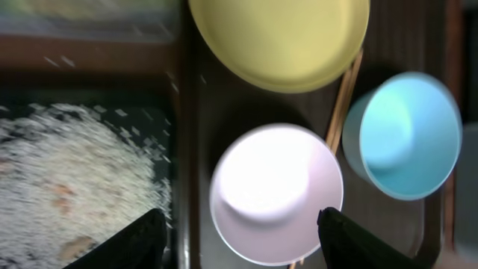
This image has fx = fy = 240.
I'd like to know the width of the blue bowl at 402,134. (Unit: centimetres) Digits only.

11.7

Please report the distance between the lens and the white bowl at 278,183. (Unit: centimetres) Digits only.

25.4

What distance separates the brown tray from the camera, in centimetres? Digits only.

28.8

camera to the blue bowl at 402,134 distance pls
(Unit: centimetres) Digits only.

28.0

